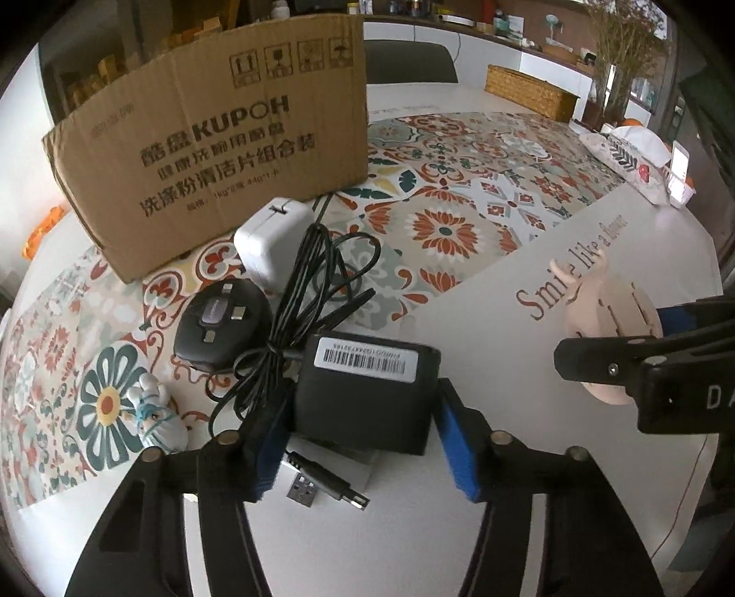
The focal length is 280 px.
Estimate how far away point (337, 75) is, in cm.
14.1
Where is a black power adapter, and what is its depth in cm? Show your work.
Location: (366, 392)
Edges: (298, 382), (433, 404)
Apparent span = √((433 − 298)² + (404 − 382)²) = 137 px
Physical span ≈ 5.1 cm
Depth = focal length × physical span / apparent span = 280 × 5.1 / 137 = 10.4 cm
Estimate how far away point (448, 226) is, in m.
0.20
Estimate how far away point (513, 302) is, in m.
0.16
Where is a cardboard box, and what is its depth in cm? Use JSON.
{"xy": [238, 119], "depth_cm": 13.5}
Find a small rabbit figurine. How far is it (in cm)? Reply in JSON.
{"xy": [159, 425], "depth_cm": 9.8}
